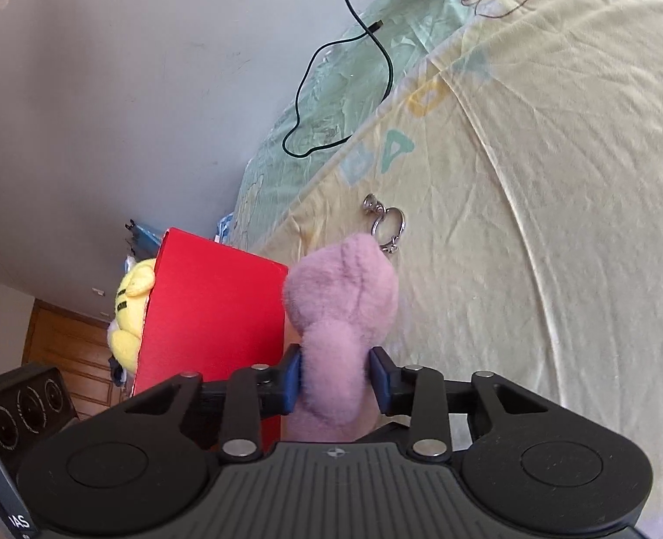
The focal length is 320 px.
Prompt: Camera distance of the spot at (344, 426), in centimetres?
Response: 11.5 centimetres

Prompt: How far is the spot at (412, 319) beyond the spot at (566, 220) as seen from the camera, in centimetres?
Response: 6.3 centimetres

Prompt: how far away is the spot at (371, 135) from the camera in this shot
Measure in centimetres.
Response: 26.0 centimetres

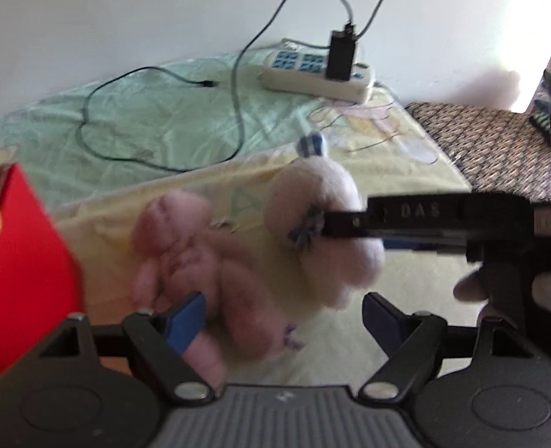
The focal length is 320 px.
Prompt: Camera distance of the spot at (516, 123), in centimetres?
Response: 72.0 centimetres

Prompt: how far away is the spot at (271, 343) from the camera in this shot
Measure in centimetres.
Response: 19.7 centimetres

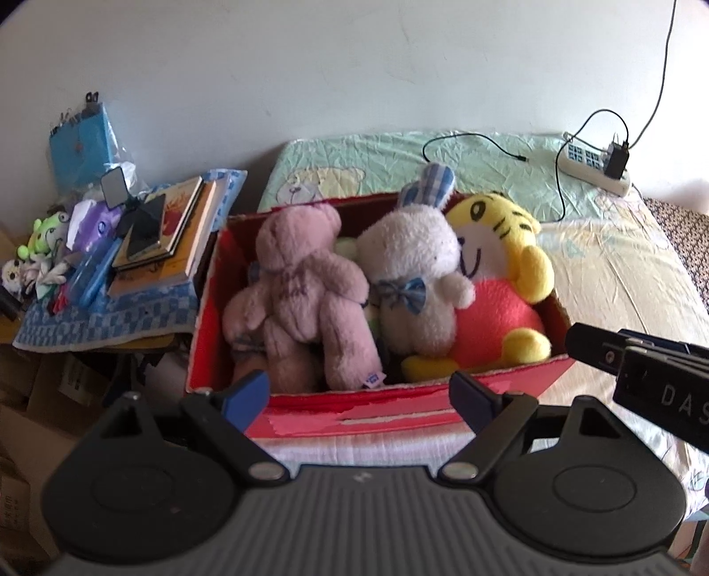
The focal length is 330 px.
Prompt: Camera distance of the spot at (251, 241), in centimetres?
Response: 33.5 centimetres

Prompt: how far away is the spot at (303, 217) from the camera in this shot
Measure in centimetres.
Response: 23.7 centimetres

